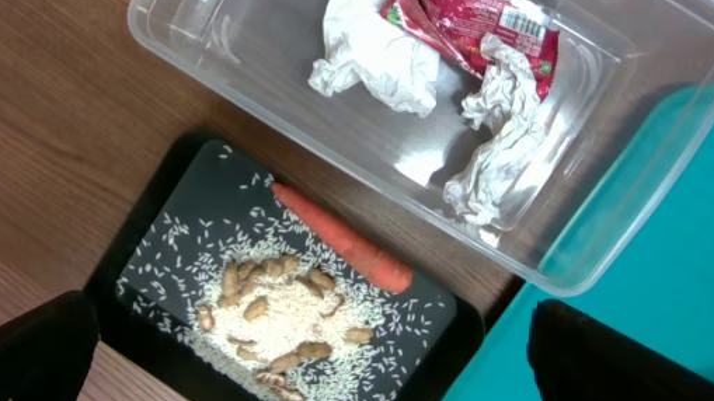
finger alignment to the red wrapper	10.5cm right and 2.5cm up.
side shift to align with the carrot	2.1cm right.
